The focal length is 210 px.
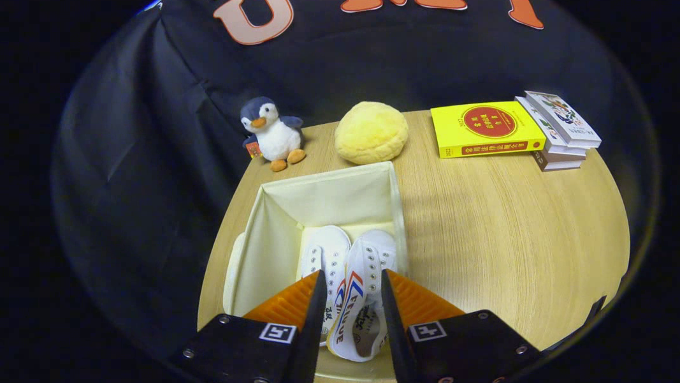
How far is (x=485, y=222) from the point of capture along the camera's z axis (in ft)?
0.987

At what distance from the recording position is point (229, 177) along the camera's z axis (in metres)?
0.901

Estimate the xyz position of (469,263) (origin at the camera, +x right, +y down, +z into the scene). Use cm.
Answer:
(20.3, 13.4, 26.8)

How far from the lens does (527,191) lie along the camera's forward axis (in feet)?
0.977

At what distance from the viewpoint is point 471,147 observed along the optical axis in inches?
14.51

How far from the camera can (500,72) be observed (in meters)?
0.397

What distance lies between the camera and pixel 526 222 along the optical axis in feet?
0.866

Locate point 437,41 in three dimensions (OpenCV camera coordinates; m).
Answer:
(0.269, -0.491, 0.396)

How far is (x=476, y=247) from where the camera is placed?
0.279 m

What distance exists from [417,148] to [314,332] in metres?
0.476

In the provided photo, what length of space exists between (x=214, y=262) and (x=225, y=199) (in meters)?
0.578

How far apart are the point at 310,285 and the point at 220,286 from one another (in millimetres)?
387

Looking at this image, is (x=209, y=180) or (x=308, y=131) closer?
(x=308, y=131)

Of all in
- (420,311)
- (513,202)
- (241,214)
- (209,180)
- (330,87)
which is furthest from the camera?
(209,180)

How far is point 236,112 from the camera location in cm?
76.7

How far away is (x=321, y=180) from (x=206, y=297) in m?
0.428

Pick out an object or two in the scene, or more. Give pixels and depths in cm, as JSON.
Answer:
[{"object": "yellow book", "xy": [486, 129], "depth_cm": 36.2}, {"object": "round wooden table", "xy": [511, 237], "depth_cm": 26.2}, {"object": "open cream fabric storage box", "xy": [327, 180], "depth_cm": 27.3}, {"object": "round yellow cushion", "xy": [371, 132], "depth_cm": 39.6}, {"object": "plush penguin", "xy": [272, 132], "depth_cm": 50.3}]

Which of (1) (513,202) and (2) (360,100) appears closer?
(1) (513,202)
